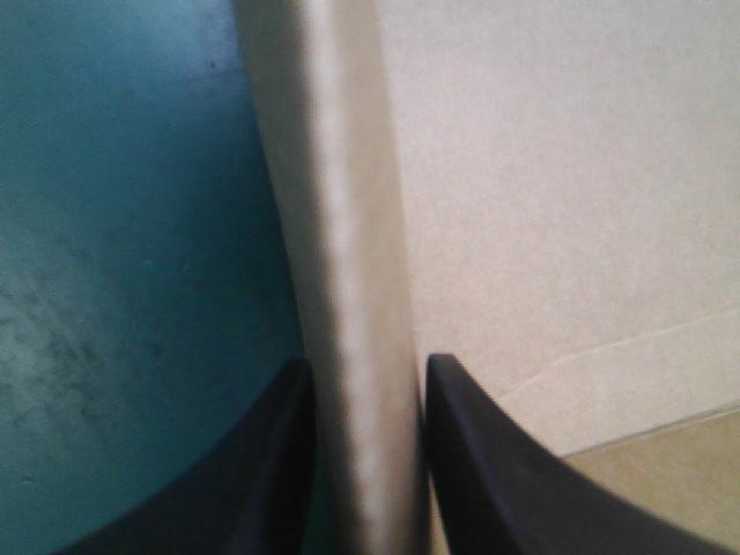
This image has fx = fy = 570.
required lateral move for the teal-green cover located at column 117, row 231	Left
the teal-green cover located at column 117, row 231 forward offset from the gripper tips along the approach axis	52 mm
